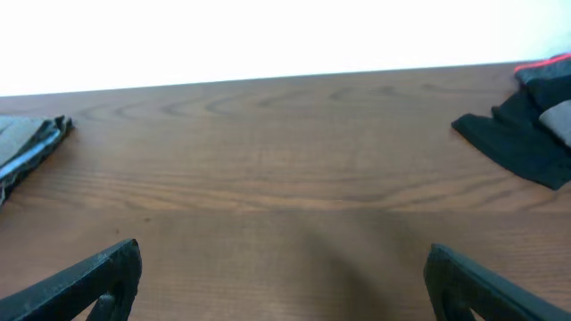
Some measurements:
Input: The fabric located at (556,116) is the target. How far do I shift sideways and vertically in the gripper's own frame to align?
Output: right 344 mm, down 30 mm
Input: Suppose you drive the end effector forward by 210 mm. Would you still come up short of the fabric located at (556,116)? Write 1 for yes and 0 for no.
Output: 1
